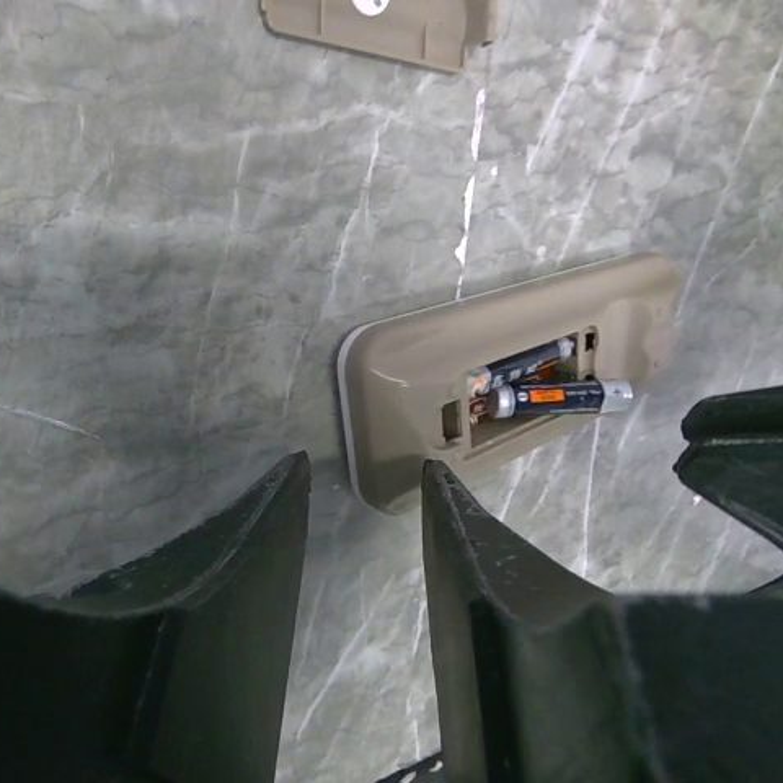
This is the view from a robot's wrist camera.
<question>Would moving the gripper 10 cm in its pointing direction leave it still before the detached battery cover at 431,33?</question>
<answer>no</answer>
<question>is the gripper right of the detached battery cover at 431,33</question>
<answer>no</answer>
